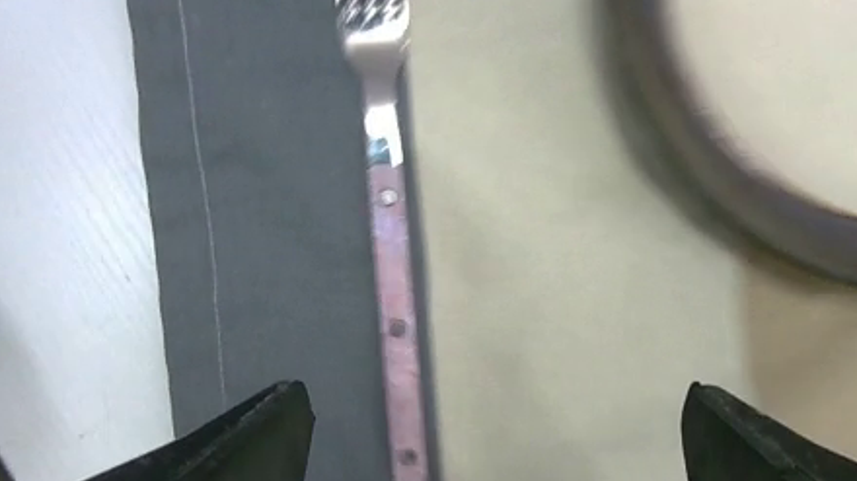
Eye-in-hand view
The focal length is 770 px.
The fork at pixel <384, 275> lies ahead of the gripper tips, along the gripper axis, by 0.112m.
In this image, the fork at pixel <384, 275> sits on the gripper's left.
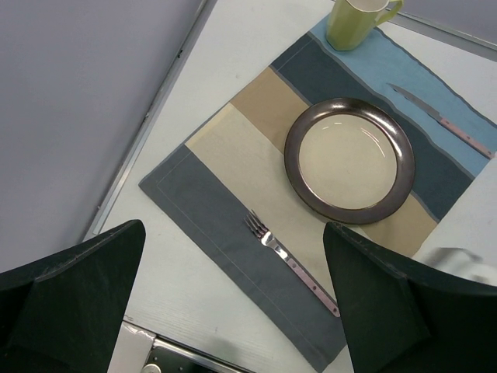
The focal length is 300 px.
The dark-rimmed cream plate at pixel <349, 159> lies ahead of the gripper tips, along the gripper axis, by 0.291m.
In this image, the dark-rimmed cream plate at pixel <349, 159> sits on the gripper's right.
